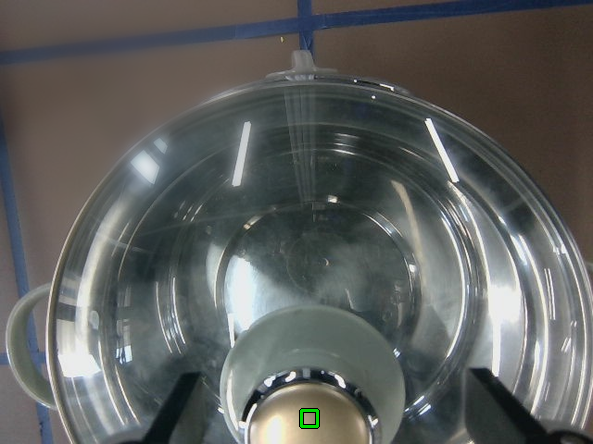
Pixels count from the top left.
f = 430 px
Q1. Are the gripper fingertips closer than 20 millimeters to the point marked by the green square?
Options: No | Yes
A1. No

